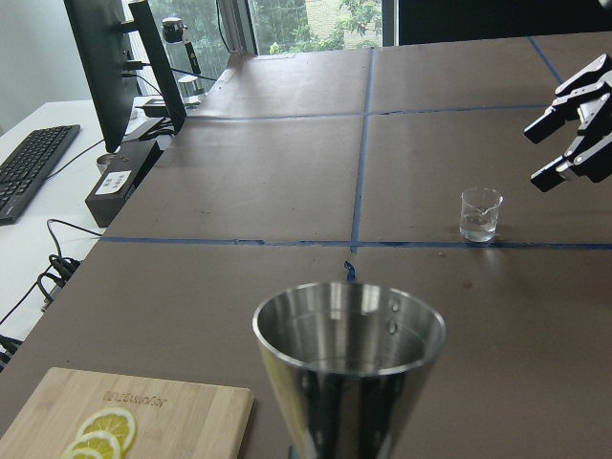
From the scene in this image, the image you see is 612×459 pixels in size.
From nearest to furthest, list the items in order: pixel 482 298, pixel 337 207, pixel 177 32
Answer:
pixel 482 298 < pixel 337 207 < pixel 177 32

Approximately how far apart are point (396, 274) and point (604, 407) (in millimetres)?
251

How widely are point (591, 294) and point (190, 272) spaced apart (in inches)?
19.64

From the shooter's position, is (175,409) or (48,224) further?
(48,224)

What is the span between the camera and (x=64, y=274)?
71.2 cm

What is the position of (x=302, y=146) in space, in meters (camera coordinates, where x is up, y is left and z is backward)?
(0.162, 0.007, -0.845)

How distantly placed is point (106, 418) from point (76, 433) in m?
0.030

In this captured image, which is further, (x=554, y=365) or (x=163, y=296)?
(x=163, y=296)

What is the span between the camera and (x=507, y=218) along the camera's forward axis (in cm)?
62.4

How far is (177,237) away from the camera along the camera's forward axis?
0.678 m

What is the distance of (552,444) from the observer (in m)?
0.390

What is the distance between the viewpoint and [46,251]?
853 mm

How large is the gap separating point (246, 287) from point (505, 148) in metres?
0.503

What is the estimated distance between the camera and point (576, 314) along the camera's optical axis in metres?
0.489

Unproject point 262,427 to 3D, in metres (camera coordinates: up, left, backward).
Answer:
(-0.191, 0.043, -0.434)

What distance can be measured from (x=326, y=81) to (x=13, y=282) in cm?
78.4

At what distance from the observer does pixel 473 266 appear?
0.562 metres

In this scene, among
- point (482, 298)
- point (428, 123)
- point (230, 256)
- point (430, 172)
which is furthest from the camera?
point (428, 123)

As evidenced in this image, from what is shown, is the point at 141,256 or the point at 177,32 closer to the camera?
the point at 141,256

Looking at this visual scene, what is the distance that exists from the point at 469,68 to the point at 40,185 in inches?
41.24

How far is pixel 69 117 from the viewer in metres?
1.355

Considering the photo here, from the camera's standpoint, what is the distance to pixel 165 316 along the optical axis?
0.560m

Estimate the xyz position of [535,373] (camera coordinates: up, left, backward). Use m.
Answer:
(-0.141, -0.228, -0.443)
